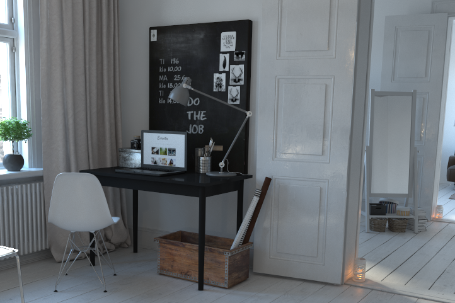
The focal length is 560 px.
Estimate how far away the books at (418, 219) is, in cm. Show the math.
Edges: (408, 221), (427, 218)
Actual size ≈ 20.5 cm
Apparent size = √((427 − 408)² + (221 − 218)²) = 19 px
Depth = focal length × actual size ÷ apparent size = 560 × 20.5 ÷ 19 = 604.2 cm
